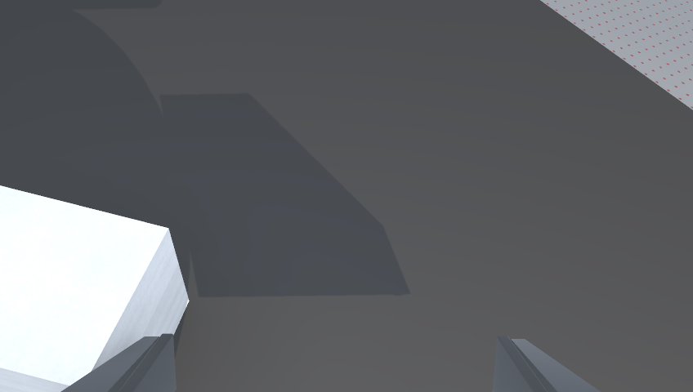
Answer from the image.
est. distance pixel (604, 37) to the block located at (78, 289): 163.9 centimeters.
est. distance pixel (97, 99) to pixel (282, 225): 8.4 centimeters.
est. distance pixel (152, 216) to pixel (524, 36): 18.9 centimeters.
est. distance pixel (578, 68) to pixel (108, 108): 20.1 centimeters.
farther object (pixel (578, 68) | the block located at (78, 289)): Pixel (578, 68).
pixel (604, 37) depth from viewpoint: 142.9 centimeters.
